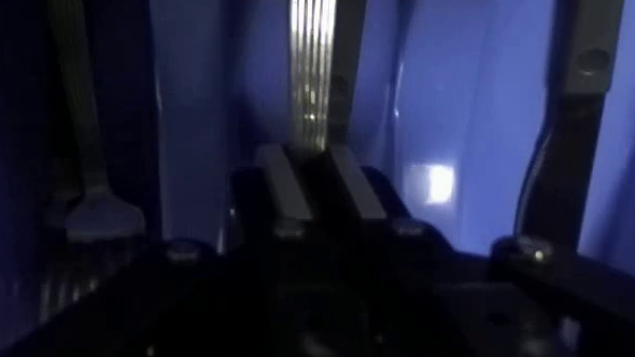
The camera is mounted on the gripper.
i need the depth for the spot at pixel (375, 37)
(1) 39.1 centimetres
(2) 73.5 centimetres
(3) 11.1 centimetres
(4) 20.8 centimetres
4
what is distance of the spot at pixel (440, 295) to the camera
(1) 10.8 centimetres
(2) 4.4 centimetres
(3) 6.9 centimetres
1
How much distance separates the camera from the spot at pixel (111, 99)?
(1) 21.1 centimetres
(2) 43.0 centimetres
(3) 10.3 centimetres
1
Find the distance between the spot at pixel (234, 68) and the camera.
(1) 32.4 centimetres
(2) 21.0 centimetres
2
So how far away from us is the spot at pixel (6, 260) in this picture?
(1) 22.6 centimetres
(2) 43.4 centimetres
1
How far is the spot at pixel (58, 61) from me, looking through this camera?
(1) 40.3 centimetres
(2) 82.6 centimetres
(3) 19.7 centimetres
3
